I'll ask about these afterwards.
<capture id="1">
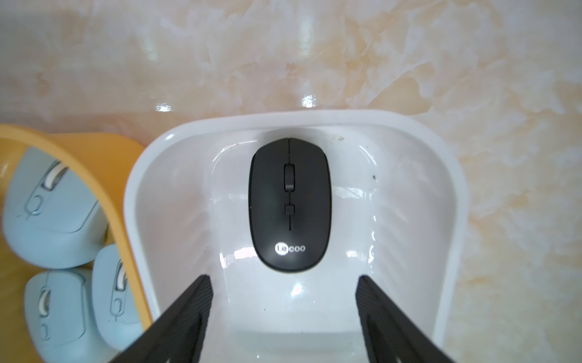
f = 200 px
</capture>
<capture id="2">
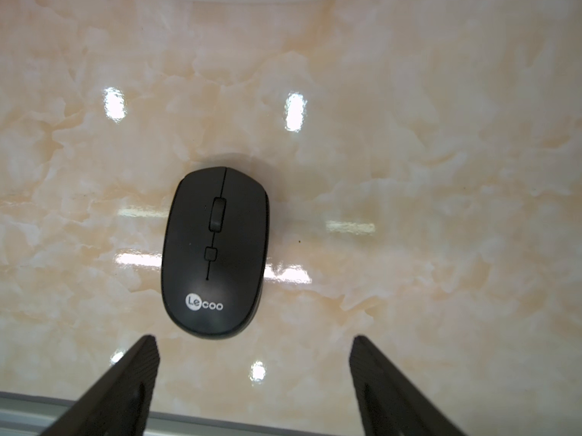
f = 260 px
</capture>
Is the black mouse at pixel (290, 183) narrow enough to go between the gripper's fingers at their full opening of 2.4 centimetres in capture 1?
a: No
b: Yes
a
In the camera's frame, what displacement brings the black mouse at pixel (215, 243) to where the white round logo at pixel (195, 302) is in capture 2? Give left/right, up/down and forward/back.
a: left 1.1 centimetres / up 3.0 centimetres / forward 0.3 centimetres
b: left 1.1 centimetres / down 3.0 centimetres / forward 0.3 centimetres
b
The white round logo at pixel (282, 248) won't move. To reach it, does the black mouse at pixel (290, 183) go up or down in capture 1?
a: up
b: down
b
